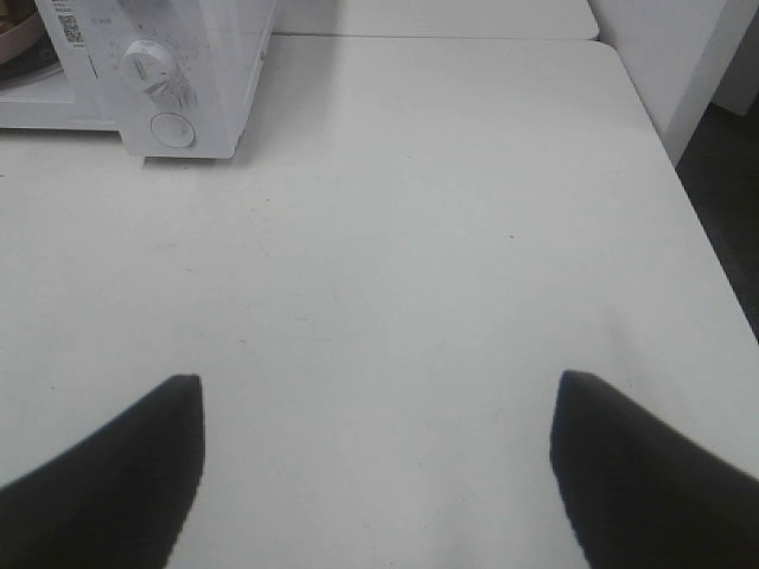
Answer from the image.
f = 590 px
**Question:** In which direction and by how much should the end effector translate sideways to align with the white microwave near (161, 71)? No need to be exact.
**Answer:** Should be 15cm left.

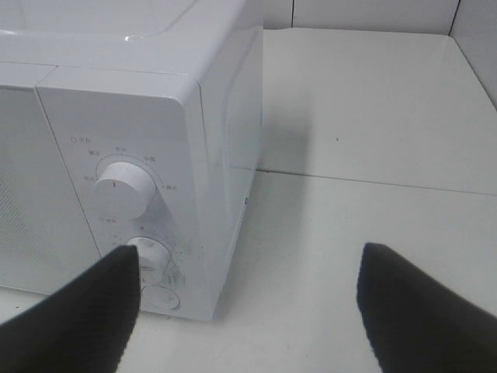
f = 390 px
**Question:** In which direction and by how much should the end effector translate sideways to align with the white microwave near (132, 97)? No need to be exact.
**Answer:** Should be 7cm left.

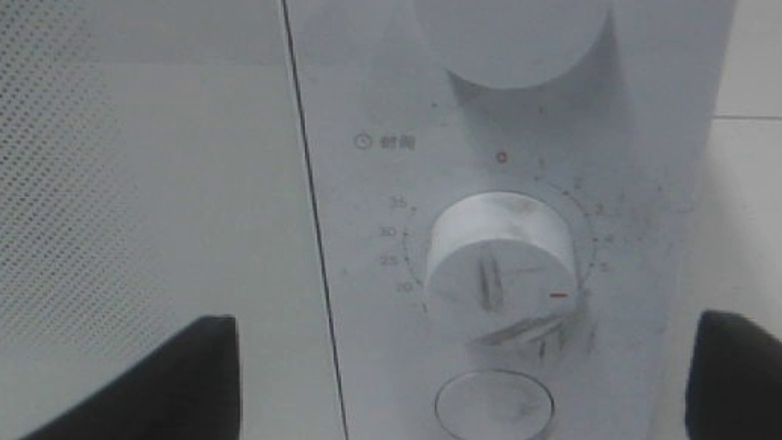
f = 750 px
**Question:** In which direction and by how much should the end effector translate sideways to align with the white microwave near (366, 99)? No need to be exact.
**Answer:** Should be 2cm left.

